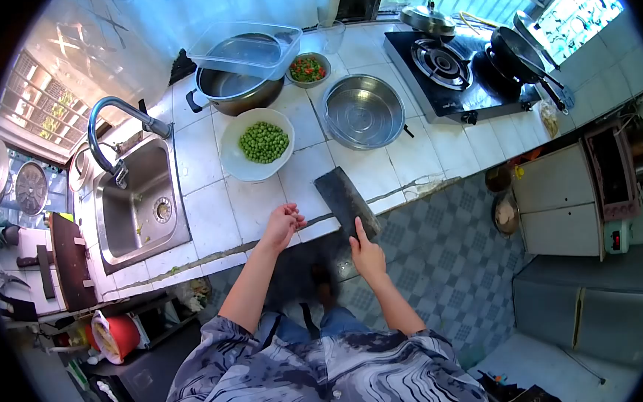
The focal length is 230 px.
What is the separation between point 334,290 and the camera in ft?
4.06

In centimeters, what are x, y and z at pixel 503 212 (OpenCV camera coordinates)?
(133.1, 7.3, 128.2)

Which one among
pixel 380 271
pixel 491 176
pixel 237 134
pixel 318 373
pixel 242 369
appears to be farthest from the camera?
pixel 491 176

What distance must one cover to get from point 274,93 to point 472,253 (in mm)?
1546

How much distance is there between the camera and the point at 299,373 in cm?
26.3

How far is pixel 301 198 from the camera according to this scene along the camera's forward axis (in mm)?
598

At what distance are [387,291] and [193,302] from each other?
1.19 meters

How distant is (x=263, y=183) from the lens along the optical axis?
60.2cm

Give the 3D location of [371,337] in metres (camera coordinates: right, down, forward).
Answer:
(0.086, 0.245, 0.350)

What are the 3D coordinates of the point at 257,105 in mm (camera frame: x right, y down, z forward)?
(-182, -268, 585)

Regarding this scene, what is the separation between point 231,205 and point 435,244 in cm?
123.8

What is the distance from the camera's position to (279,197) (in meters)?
0.60

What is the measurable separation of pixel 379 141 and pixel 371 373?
22.03 inches

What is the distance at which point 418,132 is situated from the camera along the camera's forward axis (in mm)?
617

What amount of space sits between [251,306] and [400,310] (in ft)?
1.00

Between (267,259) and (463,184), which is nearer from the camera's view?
(267,259)

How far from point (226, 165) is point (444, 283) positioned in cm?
144.1

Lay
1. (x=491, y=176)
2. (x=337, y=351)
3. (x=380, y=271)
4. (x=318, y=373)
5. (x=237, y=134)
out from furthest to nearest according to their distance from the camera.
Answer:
(x=491, y=176), (x=237, y=134), (x=380, y=271), (x=337, y=351), (x=318, y=373)

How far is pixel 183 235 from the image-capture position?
574 millimetres

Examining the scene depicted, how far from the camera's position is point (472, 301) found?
1.26 metres

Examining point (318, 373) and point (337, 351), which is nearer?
point (318, 373)

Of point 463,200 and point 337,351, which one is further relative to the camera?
point 463,200

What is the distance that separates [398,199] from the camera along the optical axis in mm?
596
